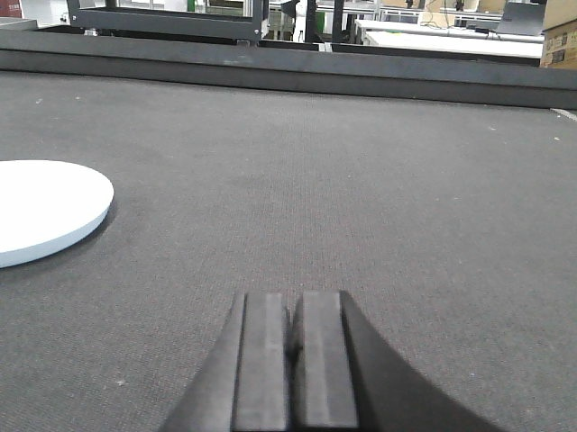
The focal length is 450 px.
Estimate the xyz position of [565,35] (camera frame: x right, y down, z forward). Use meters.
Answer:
(0.674, -0.403, 1.088)

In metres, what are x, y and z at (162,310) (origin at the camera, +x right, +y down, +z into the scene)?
(-0.087, 0.076, 0.310)

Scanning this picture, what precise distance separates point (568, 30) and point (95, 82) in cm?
109.0

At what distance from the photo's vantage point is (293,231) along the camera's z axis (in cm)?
42.1

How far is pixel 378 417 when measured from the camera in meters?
0.067

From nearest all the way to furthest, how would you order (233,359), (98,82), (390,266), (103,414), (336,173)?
(233,359), (103,414), (390,266), (336,173), (98,82)

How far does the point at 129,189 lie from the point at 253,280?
0.686ft

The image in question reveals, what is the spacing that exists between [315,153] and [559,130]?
473 mm

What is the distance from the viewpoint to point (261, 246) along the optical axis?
39.4cm

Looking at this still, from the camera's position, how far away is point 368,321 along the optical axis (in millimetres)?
102

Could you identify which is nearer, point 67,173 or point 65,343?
point 65,343

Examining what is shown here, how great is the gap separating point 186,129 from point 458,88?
601mm

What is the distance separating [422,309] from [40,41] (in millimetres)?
971

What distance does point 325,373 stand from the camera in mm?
85

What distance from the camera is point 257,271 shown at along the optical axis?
36.1 cm

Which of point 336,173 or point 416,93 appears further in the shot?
point 416,93

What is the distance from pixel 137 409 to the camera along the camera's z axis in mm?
253

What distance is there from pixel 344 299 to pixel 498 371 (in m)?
0.223

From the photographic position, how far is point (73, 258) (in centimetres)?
36.7

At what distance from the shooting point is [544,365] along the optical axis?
284 millimetres

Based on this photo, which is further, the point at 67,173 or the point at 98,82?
the point at 98,82

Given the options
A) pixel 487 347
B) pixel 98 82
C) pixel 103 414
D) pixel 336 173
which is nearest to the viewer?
pixel 103 414

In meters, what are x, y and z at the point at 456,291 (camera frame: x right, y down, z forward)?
(0.133, 0.071, 0.353)
